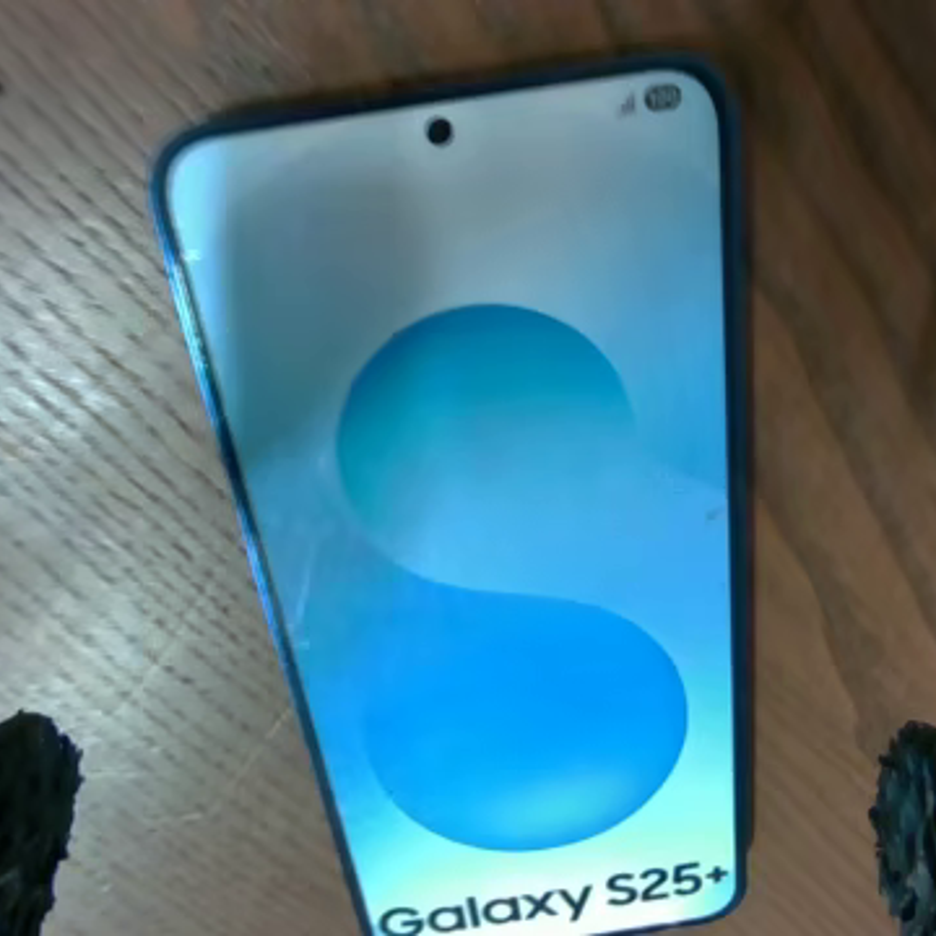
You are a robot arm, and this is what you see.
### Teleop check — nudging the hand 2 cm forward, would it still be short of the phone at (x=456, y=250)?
yes

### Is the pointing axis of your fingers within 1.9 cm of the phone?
no

